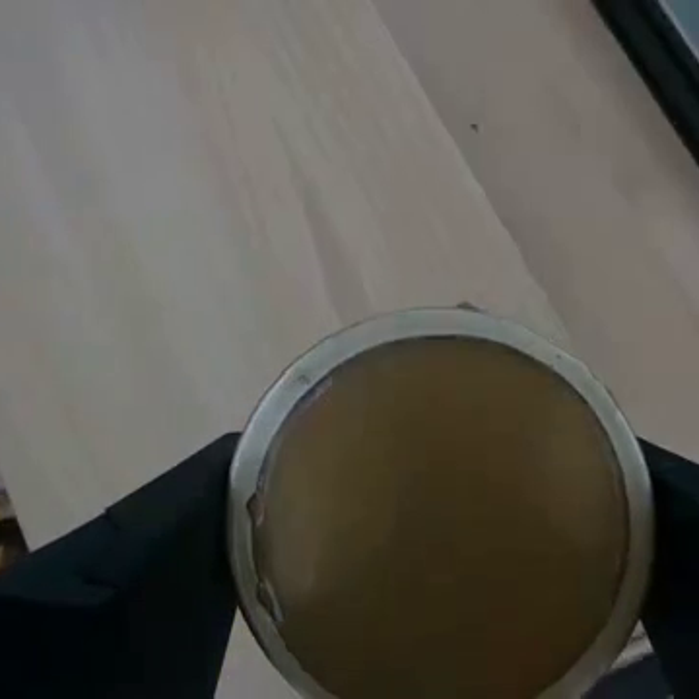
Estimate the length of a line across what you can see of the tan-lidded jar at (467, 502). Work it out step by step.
True size ≈ 5.7 cm
Opposite edges: (228, 502), (651, 502)
Size in the image = 651 - 228 = 423 px
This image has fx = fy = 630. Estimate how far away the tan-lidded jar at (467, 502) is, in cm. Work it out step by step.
Depth = focal length × true size / size in the image = 630 × 5.7 / 423 = 8.5 cm
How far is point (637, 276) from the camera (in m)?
0.333
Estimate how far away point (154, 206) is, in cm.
22.6
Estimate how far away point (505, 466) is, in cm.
8.3
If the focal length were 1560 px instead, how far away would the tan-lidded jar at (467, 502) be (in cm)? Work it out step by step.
Depth = focal length × true size / size in the image = 1560 × 5.7 / 423 = 21.0 cm
